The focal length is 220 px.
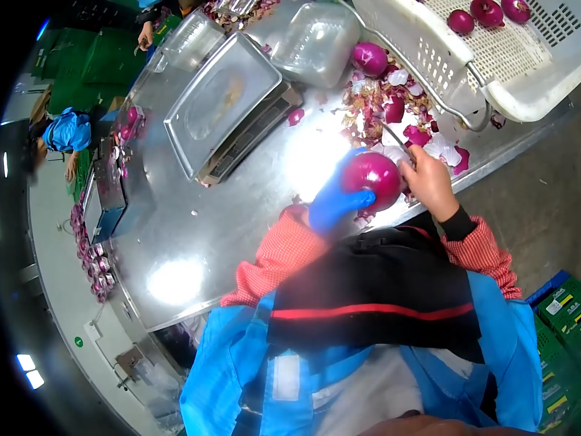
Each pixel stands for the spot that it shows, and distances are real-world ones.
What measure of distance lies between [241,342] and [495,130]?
61.0cm

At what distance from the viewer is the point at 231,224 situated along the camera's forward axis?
2.105 ft

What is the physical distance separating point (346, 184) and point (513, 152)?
0.401 meters

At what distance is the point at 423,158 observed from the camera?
0.974 ft

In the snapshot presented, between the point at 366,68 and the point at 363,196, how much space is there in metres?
0.299

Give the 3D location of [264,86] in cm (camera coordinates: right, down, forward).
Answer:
(-6.4, -27.2, 40.8)

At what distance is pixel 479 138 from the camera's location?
0.338m

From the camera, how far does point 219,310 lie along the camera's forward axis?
0.290m

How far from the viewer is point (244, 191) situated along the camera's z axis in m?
0.597

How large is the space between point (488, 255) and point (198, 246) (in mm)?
785

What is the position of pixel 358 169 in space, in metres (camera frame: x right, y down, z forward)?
(0.091, -0.067, 0.290)

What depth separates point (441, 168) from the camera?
288 mm

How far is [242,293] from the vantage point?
0.342 m

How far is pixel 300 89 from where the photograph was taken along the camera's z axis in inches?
18.84

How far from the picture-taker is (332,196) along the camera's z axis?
12.03 inches

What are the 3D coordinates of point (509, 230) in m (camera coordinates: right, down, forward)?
(1.260, 0.080, 0.829)

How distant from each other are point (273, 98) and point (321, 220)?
0.298m
